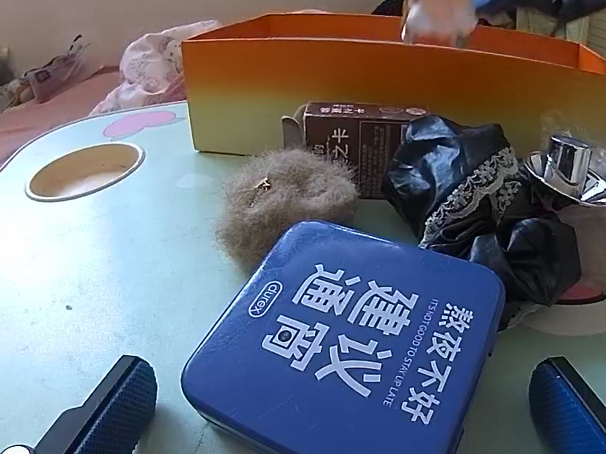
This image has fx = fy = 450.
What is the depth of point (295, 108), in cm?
22.4
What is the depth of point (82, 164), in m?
0.256
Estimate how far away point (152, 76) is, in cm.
63.0
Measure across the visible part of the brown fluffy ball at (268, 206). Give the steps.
Actual size ~ 5.4 cm
Edge pixels: (216, 233), (347, 168)
Size in pixels = sqrt((347 - 216)**2 + (233 - 168)**2) = 146 px
